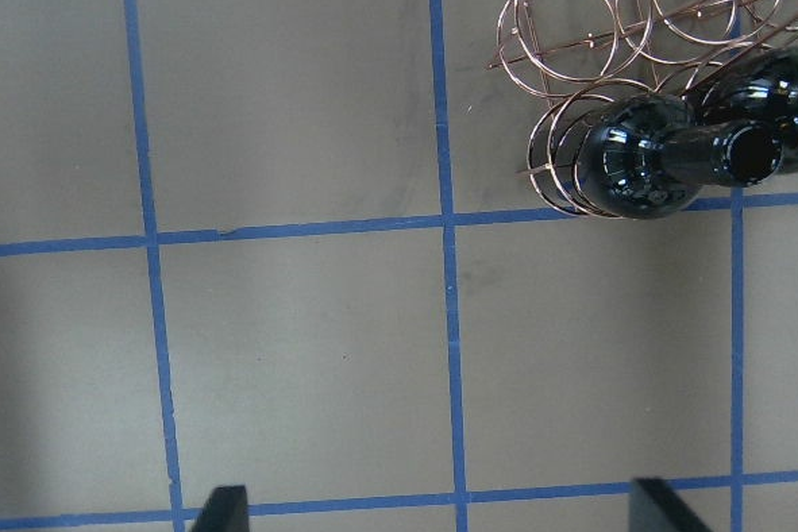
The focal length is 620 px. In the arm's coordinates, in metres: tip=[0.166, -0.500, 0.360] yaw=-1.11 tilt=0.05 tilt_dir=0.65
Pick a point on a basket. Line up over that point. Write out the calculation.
Basket: at (586, 23)
Spot straight below the gripper: (407, 315)
Offset right in the picture ≈ 0.143 m
Offset up in the picture ≈ 0.233 m
Picture right, in the arm's axes = (cos(yaw), sin(yaw)) = (cos(-1.11), sin(-1.11)) = (0.445, -0.896)
Picture up, in the arm's axes = (-sin(yaw), cos(yaw)) = (0.896, 0.445)
Move = offset right * picture right + offset up * picture up = 0.143 * (0.445, -0.896) + 0.233 * (0.896, 0.445) = (0.272, -0.024) m
New position = tip + move = (0.166, -0.500) + (0.272, -0.024) = (0.438, -0.524) m
Distance to move = sqrt(0.272^2 + (-0.024)^2) = 0.273 m
Lined up already (within 0.02 m)? 0.273 >= 0.02, so no
